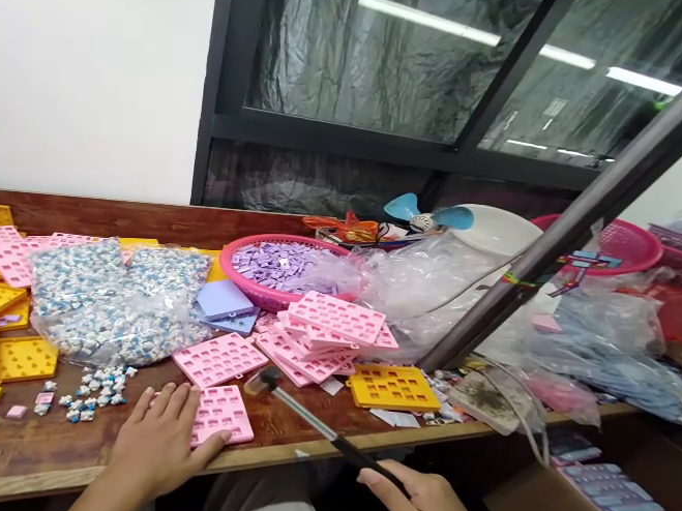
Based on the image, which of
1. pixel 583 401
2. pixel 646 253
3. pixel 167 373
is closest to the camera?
pixel 167 373

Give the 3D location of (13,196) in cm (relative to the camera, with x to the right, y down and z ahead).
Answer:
(-72.4, -18.6, 58.1)

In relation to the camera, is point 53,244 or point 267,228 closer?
point 53,244

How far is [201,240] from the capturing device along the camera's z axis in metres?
0.891

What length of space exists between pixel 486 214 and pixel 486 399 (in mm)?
800

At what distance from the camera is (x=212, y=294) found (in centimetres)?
62.4

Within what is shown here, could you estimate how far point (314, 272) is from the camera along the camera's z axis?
726mm

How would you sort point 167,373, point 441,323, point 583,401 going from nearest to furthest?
point 167,373, point 441,323, point 583,401

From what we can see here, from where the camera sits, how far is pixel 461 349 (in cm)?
64.8

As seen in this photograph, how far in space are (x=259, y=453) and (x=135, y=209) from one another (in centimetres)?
73.9

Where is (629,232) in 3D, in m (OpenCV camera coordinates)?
(0.880, -0.086, 1.381)

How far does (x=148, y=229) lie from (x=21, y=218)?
0.988 ft

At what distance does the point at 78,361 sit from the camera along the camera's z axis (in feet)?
1.320

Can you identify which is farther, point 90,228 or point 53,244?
point 90,228

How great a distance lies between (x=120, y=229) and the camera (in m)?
0.761

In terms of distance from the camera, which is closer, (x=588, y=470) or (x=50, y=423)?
(x=50, y=423)

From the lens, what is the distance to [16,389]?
332mm

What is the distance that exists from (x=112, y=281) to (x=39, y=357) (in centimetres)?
21.1

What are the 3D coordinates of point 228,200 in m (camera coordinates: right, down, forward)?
(-0.370, -0.246, 1.054)

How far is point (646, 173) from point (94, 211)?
3.071 ft

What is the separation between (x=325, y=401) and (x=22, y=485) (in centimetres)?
41.1

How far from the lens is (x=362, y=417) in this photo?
517 millimetres

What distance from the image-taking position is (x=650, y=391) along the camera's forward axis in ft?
2.842
